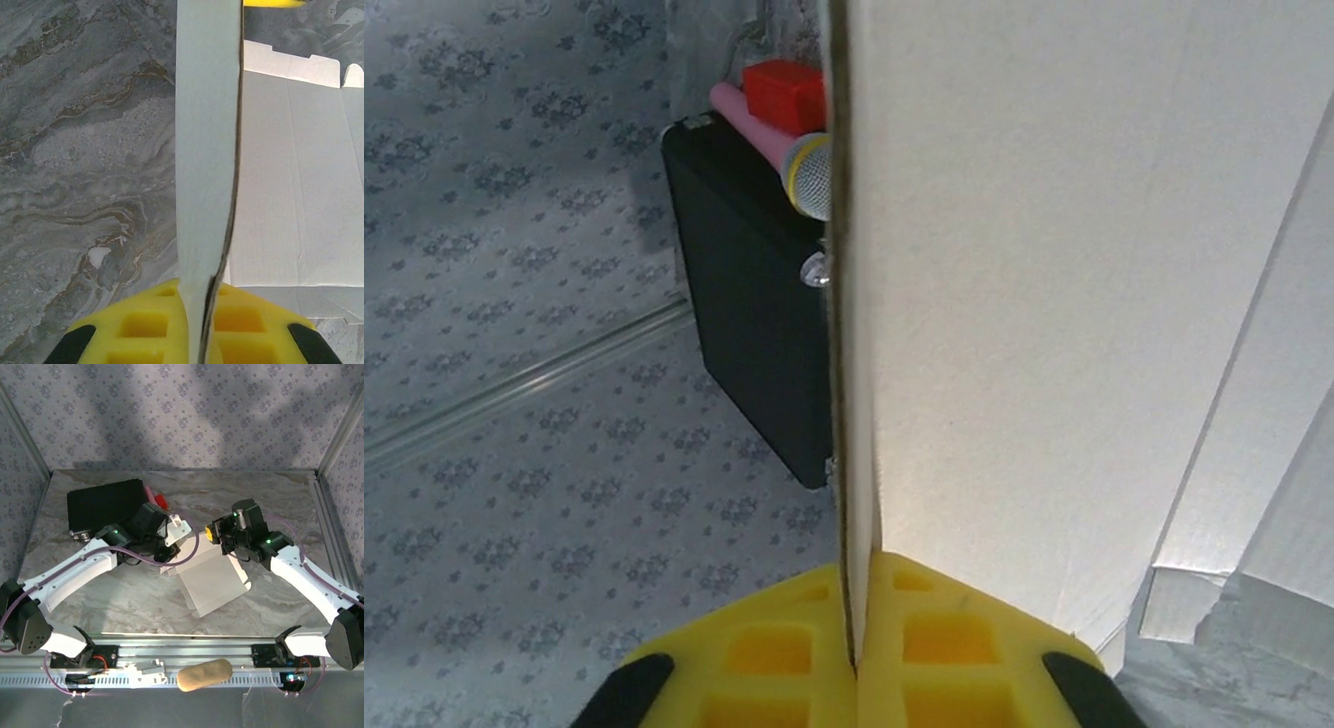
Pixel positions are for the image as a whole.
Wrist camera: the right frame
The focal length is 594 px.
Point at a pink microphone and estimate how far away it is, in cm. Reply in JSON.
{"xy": [797, 159], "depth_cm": 35.1}
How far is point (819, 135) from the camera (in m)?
0.355
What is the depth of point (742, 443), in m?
0.814
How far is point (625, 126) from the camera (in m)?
0.575
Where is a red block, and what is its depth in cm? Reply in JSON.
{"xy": [784, 94], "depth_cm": 35.6}
